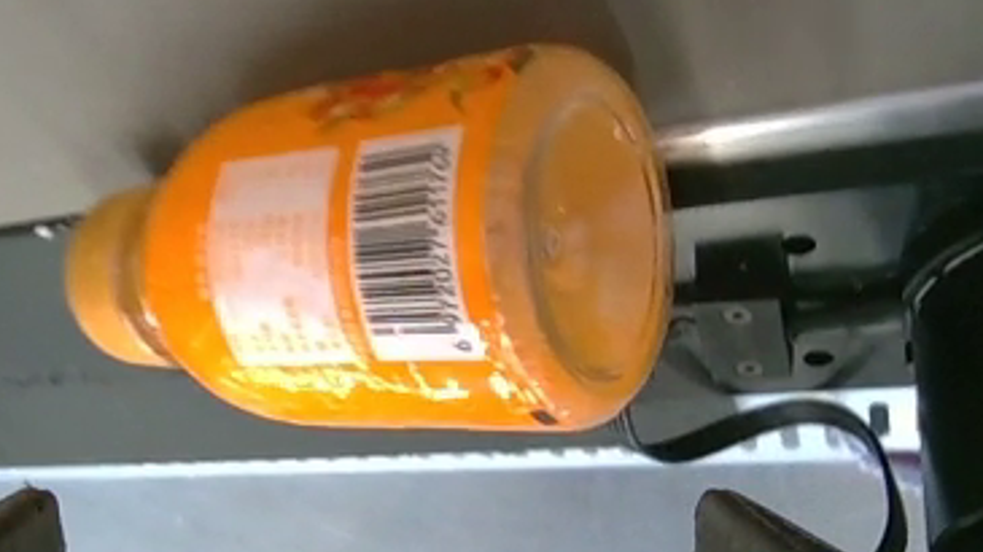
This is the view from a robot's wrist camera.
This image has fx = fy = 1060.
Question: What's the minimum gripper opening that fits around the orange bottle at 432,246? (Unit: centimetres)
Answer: 5.8 cm

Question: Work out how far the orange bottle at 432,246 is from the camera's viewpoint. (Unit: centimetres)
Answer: 15.3 cm

